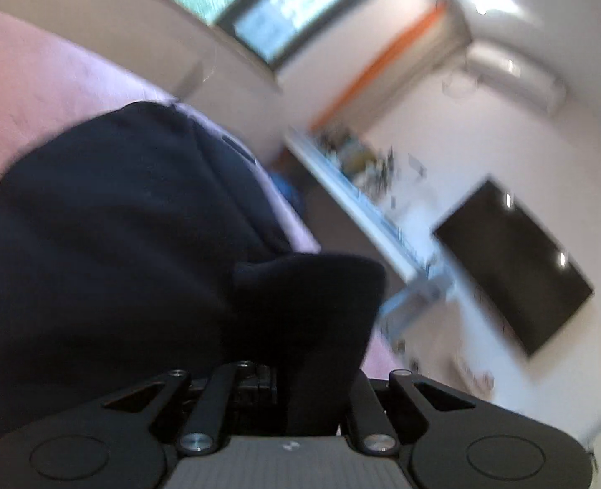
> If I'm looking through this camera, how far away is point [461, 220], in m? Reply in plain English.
Depth: 1.71 m.
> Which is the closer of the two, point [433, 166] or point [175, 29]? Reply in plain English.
That would be point [175, 29].
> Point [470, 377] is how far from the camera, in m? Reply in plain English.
About 1.53 m.
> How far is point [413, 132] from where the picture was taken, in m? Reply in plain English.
About 2.09 m.
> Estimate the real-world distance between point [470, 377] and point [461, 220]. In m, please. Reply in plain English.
My estimate is 0.94 m.
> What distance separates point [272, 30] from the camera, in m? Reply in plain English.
I'd estimate 1.66 m.
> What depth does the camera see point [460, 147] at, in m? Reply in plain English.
Estimated at 1.87 m.
